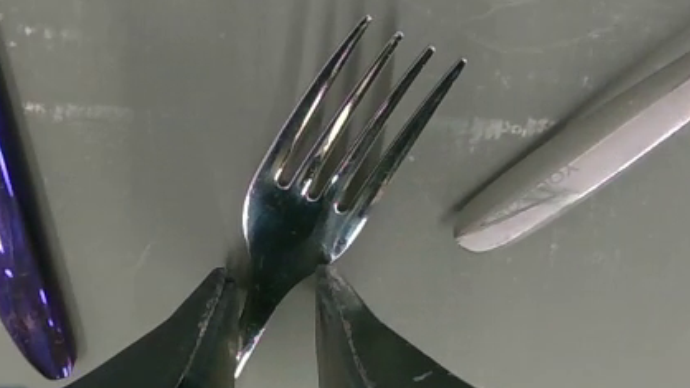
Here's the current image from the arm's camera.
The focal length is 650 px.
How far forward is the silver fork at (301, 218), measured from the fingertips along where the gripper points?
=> Approximately 0.5 centimetres
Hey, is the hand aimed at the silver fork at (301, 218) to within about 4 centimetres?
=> Yes
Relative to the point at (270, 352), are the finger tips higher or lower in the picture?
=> Higher
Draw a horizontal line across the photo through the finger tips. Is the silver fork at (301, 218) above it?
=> Yes
